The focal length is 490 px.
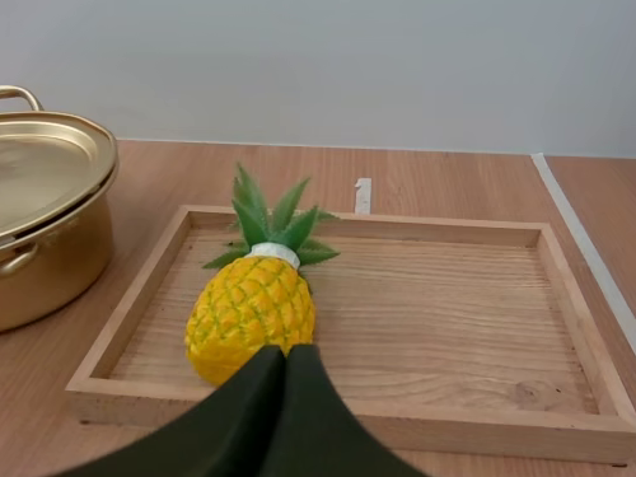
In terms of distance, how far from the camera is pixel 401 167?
44.5cm

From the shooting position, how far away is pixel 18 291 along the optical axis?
277mm

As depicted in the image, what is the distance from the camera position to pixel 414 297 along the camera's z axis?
29.9 centimetres

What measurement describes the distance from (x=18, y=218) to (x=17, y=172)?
0.047 meters

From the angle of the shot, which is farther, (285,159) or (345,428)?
(285,159)

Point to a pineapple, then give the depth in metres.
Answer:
(253, 311), 0.216 metres

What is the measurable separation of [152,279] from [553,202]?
12.23 inches

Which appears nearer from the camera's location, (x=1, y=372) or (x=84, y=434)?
(x=84, y=434)

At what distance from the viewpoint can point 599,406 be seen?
0.229 metres

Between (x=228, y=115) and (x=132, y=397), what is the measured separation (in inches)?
12.16

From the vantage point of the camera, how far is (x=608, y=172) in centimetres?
42.9

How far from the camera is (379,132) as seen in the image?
0.467 m

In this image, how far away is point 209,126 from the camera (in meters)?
0.484

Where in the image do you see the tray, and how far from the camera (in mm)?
(443, 430), 218 mm

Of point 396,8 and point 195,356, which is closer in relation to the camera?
point 195,356

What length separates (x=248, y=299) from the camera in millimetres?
220

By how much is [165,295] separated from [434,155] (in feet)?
0.918

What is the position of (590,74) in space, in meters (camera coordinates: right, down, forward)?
(0.237, -0.143, 0.410)

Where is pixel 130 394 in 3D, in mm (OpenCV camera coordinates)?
(-86, 72, 232)
